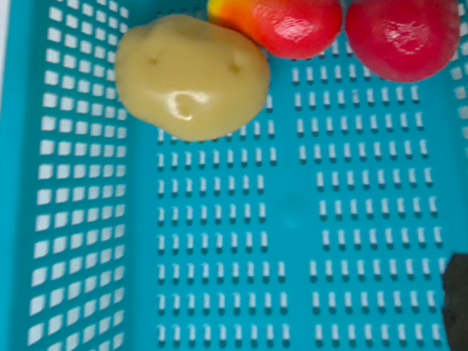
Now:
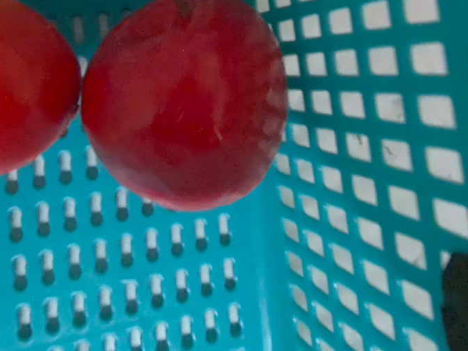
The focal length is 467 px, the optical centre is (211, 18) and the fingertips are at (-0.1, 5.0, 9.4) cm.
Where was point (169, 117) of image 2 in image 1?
[390, 14]
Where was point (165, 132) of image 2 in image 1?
[392, 29]
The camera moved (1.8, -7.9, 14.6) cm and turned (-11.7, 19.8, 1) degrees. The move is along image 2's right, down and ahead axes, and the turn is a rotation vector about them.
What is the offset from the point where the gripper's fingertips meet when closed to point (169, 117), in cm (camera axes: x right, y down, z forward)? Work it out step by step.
Match in image 1: (390, 14)
Lens distortion: small
Corrected for the turn = (390, 14) rotated by (11.7, -19.8, -1) degrees = (221, -82)
Parallax in y = -82 − 117 = -199 px
Pixels from centre = -82 − 18 = -100 px
Depth = (focal length × move down − pixels from centre × move ahead) / parallax = (467 × (-7.9) − (-100) × 14.6) / (-199) = (-3689.3 − (-1460)) / (-199) = -2229.3 / (-199) = 11.2 cm
Right of the camera ≈ -1.0 cm
Down from the camera ≈ 2.2 cm
From the fingertips = (right, down, depth) − fingertips = (-1.0, 2.2, 11.2) − (-0.1, 5.0, 9.4) = (-0.9, -2.8, 1.8) cm
Between the fingers? no
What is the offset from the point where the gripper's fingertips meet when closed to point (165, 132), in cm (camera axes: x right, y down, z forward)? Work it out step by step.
Match in image 1: (392, 29)
Lens distortion: small
Corrected for the turn = (392, 29) rotated by (11.7, -19.8, -1) degrees = (223, -67)
Parallax in y = -67 − 132 = -199 px
Pixels from centre = -67 − 18 = -85 px
Depth = (focal length × move down − pixels from centre × move ahead) / parallax = (467 × (-7.9) − (-85) × 14.6) / (-199) = (-3689.3 − (-1241)) / (-199) = -2448.3 / (-199) = 12.3 cm
Right of the camera ≈ -1.2 cm
Down from the camera ≈ 2.8 cm
From the fingertips = (right, down, depth) − fingertips = (-1.2, 2.8, 12.3) − (-0.1, 5.0, 9.4) = (-1.1, -2.2, 2.9) cm
Between the fingers? no
